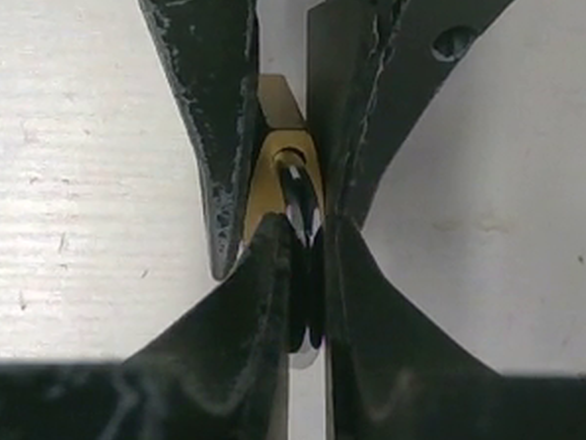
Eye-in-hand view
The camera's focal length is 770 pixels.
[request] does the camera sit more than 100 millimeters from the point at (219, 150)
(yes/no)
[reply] Yes.
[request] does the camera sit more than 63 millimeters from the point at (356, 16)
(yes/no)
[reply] Yes.
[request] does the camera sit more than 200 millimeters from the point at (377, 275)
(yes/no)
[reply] No.
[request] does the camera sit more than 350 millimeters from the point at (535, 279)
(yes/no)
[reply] No.
